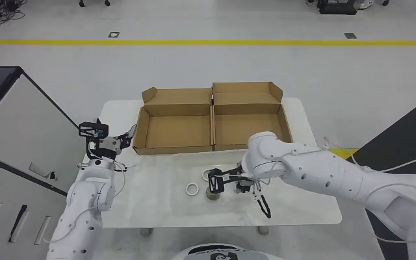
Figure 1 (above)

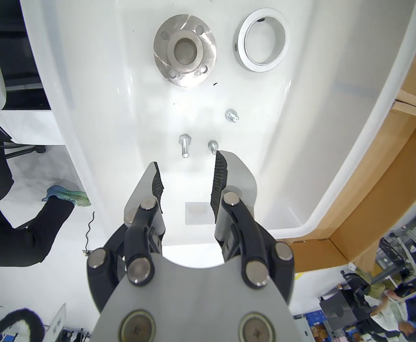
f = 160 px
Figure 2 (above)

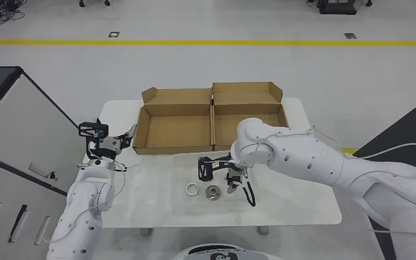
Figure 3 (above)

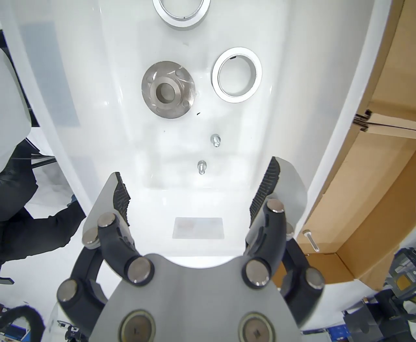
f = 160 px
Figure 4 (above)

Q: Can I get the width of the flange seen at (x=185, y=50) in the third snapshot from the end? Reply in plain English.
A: The physical width of the flange seen at (x=185, y=50) in the third snapshot from the end comes out to 2.2 inches.
